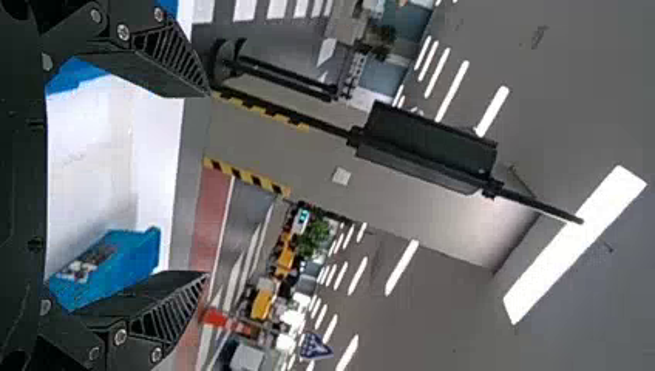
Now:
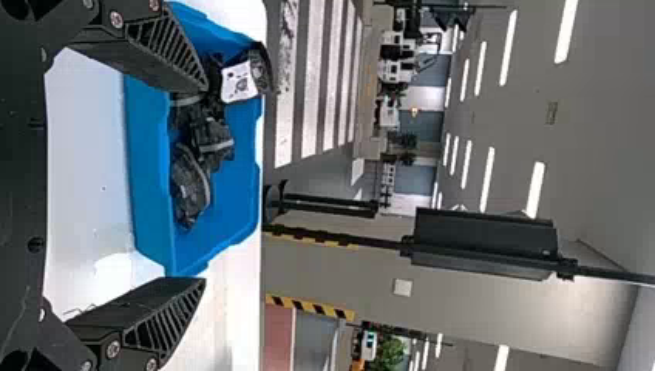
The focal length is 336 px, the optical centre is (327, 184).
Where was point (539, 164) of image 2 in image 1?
[504, 89]
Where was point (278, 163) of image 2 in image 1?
[238, 16]
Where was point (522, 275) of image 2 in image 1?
[453, 187]
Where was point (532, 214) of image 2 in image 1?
[481, 133]
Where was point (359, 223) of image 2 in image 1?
[314, 104]
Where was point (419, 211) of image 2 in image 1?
[376, 104]
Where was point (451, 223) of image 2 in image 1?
[404, 123]
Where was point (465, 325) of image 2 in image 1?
[389, 219]
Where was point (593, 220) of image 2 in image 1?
[530, 152]
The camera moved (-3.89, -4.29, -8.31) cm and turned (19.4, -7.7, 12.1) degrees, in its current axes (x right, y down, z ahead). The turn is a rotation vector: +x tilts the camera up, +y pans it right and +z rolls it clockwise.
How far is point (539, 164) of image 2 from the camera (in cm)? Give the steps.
In image 1: (504, 89)
Lens distortion: small
Without the rotation = (504, 89) rotated by (-19.4, 7.7, -12.1) degrees = (541, 162)
Disparity in x = 541 - 539 = 2 px, too small to triangulate
Depth ≈ 400.5 cm
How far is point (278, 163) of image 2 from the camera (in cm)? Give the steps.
In image 1: (238, 16)
Lens distortion: small
Without the rotation = (238, 16) rotated by (-19.4, 7.7, -12.1) degrees = (273, 159)
Disparity in x = 273 - 278 = -5 px, too small to triangulate
Depth ≈ 292.3 cm
